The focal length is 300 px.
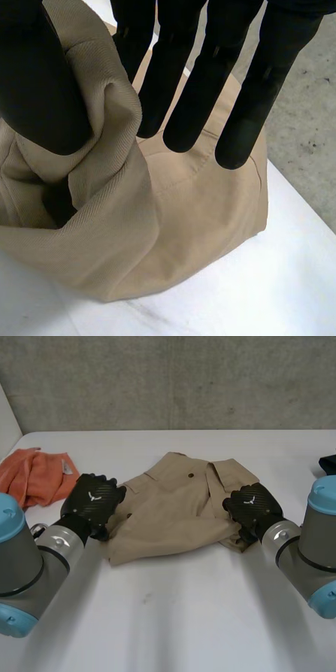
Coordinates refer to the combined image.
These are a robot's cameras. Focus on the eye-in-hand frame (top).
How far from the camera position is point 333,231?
0.566 metres

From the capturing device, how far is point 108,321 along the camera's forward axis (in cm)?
14.2

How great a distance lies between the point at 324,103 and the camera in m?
0.551

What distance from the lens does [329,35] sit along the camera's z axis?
1.758 feet

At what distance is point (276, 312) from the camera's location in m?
0.249

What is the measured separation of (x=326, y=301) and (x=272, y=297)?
10.7cm

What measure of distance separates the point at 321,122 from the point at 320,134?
0.071 ft

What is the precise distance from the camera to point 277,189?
0.505 metres

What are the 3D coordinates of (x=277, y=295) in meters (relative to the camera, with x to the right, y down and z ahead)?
(0.094, 0.110, 0.267)

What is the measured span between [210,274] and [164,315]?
6.2 centimetres

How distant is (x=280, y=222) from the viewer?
0.402m

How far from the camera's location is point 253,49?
59.6 cm

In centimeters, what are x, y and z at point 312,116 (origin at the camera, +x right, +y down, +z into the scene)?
(26.1, -9.5, 56.3)

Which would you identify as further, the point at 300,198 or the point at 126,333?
the point at 300,198

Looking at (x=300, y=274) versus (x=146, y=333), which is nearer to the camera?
(x=146, y=333)

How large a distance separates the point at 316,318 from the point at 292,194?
29.3 cm

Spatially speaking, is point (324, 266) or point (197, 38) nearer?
point (324, 266)
